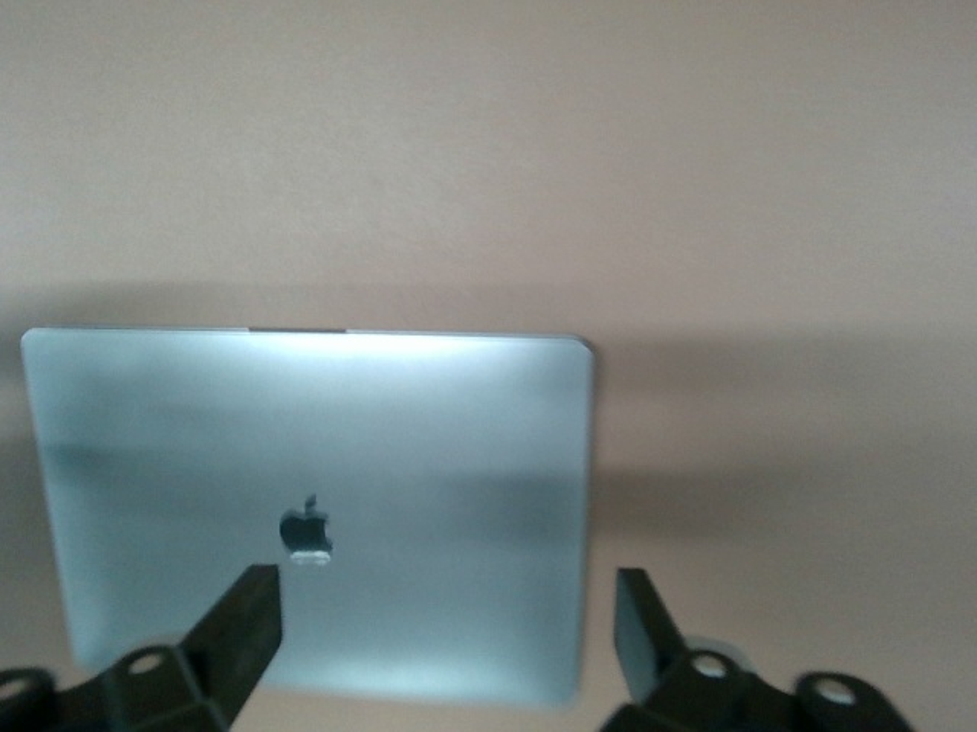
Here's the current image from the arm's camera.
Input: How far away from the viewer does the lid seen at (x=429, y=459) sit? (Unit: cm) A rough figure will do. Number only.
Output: 32
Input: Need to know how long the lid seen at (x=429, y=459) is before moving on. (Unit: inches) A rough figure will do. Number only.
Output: 12
